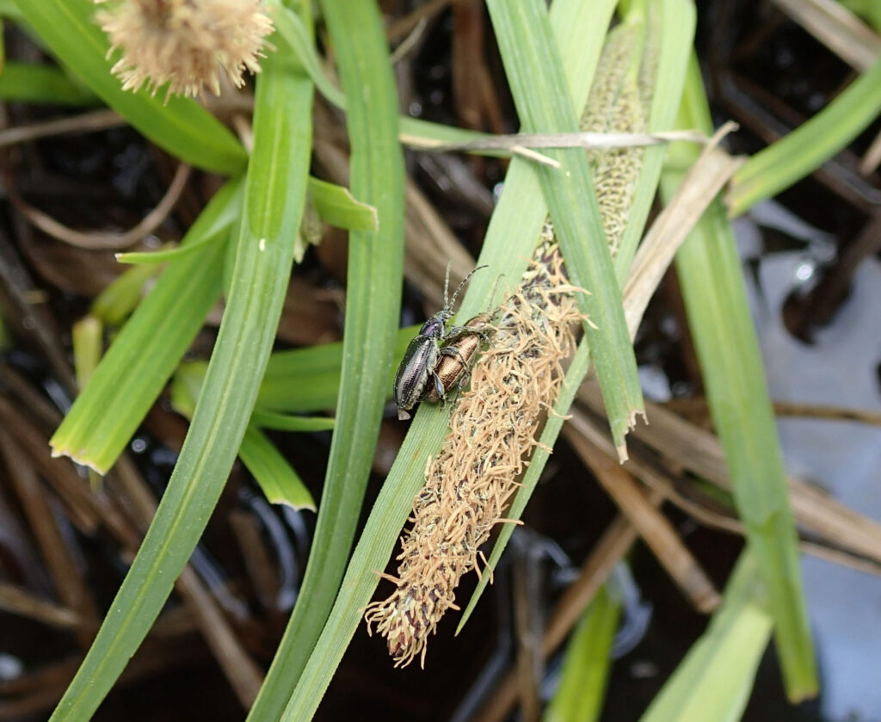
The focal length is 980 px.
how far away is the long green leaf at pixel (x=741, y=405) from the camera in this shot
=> 3.3in
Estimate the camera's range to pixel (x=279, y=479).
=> 3.0in
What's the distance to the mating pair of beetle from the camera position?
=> 2.7in
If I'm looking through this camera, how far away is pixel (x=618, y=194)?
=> 2.9in
